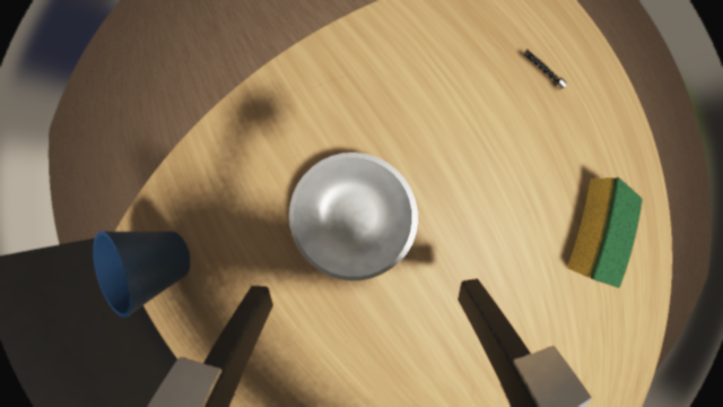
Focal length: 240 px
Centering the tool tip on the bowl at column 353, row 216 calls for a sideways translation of 0.8 cm left.
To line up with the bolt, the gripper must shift right.
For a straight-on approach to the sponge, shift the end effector 19.5 cm right and 3.1 cm up.
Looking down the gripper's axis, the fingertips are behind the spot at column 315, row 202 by 5.1 cm.
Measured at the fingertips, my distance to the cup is 16.3 cm.
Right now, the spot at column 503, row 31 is 24.8 cm from the gripper tips.
